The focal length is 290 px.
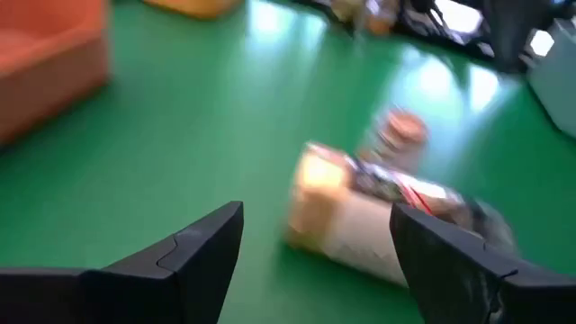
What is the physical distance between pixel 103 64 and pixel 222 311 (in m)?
0.215

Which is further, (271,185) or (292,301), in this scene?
(271,185)

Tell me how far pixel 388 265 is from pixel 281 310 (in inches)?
2.39

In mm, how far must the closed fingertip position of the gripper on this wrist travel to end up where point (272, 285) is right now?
70

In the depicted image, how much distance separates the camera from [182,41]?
326 mm

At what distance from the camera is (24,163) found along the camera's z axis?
18.2 cm

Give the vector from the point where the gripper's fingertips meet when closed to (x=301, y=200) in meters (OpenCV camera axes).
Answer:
(-0.004, -0.001, 0.038)

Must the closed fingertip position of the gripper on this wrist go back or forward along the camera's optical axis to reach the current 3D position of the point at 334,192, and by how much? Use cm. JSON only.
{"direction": "forward", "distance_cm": 3.3}

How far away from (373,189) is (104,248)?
14.5 cm

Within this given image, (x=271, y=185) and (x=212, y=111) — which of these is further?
(x=212, y=111)

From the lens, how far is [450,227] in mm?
83

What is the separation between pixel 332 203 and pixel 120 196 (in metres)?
0.130

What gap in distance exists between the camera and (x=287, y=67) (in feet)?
1.079

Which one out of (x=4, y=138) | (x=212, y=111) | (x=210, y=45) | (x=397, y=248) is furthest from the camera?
(x=210, y=45)

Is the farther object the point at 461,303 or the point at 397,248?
the point at 397,248

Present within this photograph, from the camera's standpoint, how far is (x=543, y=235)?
22.3 centimetres

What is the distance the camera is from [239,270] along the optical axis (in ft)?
0.527

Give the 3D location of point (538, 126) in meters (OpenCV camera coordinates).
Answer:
(0.297, -0.047, 0.345)

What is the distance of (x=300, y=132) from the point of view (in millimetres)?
253

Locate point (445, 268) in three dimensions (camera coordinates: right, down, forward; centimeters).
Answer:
(3.9, 2.6, 7.4)

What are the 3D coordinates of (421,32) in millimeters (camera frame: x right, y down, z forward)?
(211, -213, 465)

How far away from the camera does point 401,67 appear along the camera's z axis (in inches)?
15.22

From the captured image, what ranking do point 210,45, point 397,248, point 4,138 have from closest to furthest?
1. point 397,248
2. point 4,138
3. point 210,45

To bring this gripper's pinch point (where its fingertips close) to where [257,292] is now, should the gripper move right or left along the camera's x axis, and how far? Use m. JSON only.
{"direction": "left", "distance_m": 0.027}

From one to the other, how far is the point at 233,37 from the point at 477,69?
0.361 m

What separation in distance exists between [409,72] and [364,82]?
0.087 m

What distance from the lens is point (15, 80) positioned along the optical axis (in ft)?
0.561
